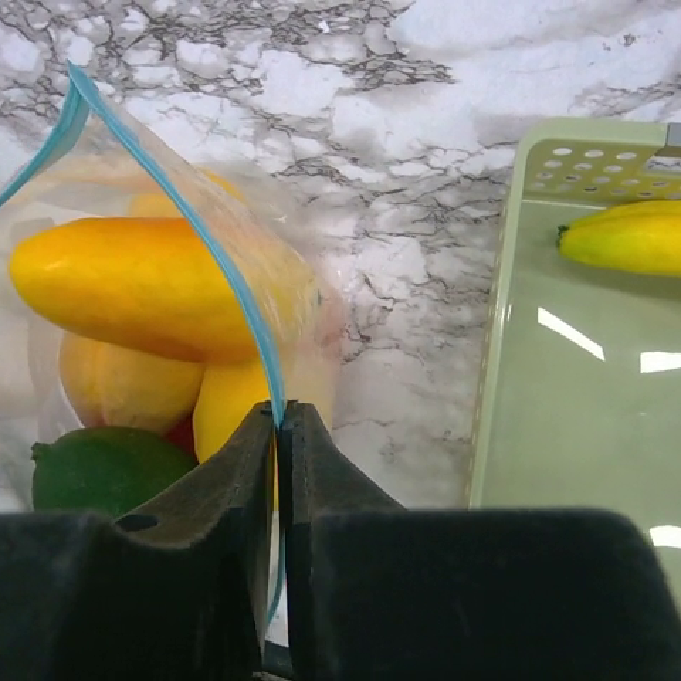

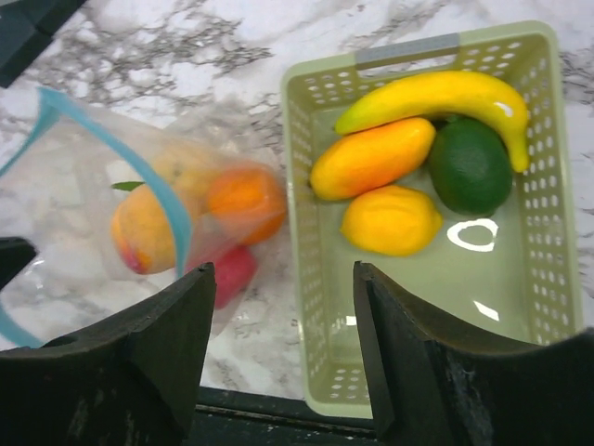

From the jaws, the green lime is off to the right as seen in the photo.
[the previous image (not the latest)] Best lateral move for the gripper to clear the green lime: right.
